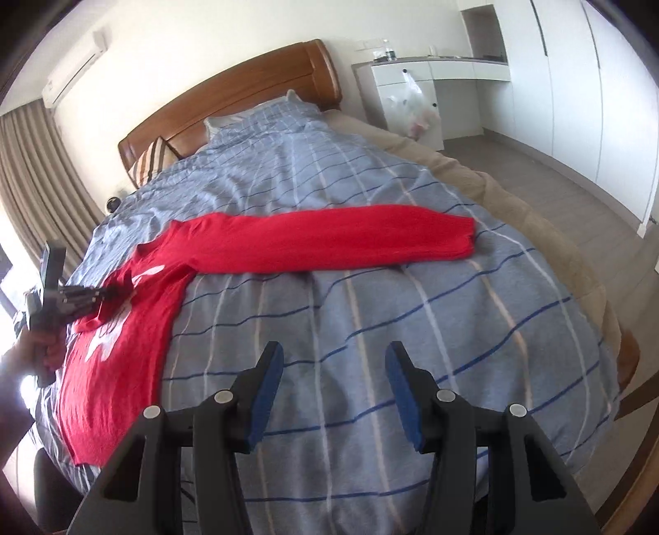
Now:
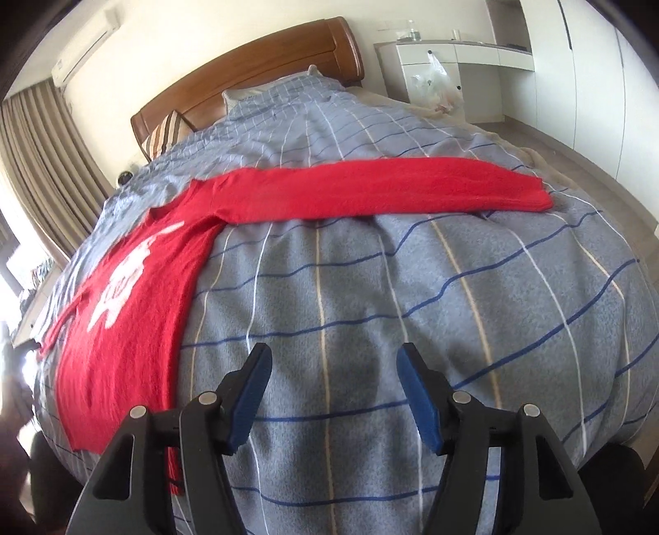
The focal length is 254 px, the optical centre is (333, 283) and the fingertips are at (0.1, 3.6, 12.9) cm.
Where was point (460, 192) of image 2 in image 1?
[384, 245]
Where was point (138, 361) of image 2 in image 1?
[129, 390]
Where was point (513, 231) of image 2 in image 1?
[421, 284]
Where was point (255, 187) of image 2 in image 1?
[221, 236]
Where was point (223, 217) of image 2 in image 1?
[194, 266]
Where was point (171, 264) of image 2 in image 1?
[153, 308]
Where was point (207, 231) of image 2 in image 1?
[181, 279]
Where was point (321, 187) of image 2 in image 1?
[271, 240]
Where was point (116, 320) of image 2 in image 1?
[110, 355]
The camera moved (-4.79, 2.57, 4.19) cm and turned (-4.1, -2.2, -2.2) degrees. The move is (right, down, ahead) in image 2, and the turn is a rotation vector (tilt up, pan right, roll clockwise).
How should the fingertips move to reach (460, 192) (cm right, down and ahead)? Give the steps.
In image 1: (384, 245)
Lens distortion: too large to triangulate
Estimated depth ≈ 18.4 cm
Right of the camera ≈ 10.7 cm
Down from the camera ≈ -7.6 cm
Offset = (right, down, depth) − fingertips = (10.7, -7.6, 18.4) − (0.1, 3.6, 12.9) = (10.6, -11.2, 5.5) cm
Between the fingers? no
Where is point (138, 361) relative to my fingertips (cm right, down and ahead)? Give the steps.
In image 1: (129, 390)
Lens distortion: too large to triangulate
Estimated depth ≈ 16.6 cm
Right of the camera ≈ -17.0 cm
Down from the camera ≈ 6.8 cm
Offset = (right, down, depth) − fingertips = (-17.0, 6.8, 16.6) − (0.1, 3.6, 12.9) = (-17.1, 3.2, 3.7) cm
Between the fingers? no
